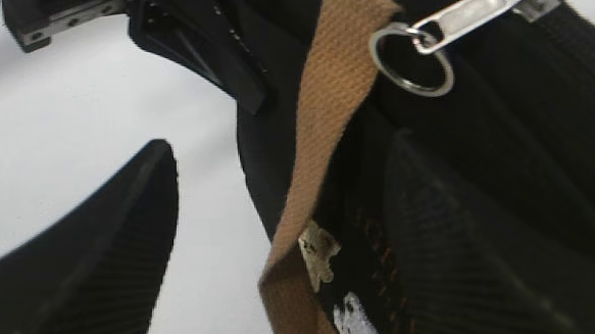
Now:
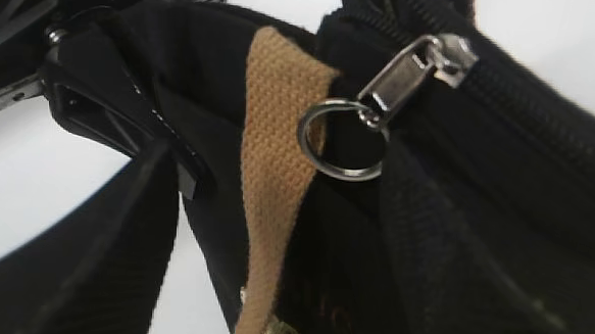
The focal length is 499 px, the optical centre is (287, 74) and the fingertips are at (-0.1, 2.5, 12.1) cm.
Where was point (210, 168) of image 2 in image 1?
[276, 84]
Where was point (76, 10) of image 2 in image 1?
out of view
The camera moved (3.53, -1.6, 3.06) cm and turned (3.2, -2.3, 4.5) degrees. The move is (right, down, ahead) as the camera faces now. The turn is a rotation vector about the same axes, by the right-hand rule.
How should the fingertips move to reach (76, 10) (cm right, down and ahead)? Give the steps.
In image 1: out of view, so can't triangulate
Depth ~ 19.7 cm
Right of the camera = (x - centre x) * depth / focal length = (76 - 287) * 19.7 / 499 = -8.3 cm
Down from the camera = (y - centre y) * depth / focal length = (10 - 74) * 19.7 / 499 = -2.5 cm
From the fingertips = (right, down, depth) - fingertips = (-8.3, -2.5, 19.7) - (-0.1, 2.5, 12.1) = (-8.2, -5.0, 7.6) cm
If I closed now, would that point be between the fingertips? no
